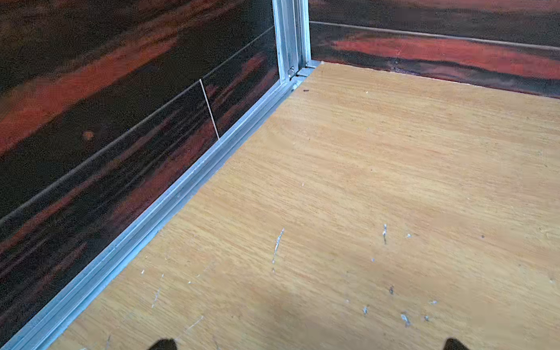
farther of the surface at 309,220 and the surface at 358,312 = the surface at 309,220
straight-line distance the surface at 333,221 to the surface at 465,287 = 4.1 inches
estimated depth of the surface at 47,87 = 8.8 inches
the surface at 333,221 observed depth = 8.8 inches
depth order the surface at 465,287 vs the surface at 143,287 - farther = the surface at 143,287
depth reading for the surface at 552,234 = 7.3 inches
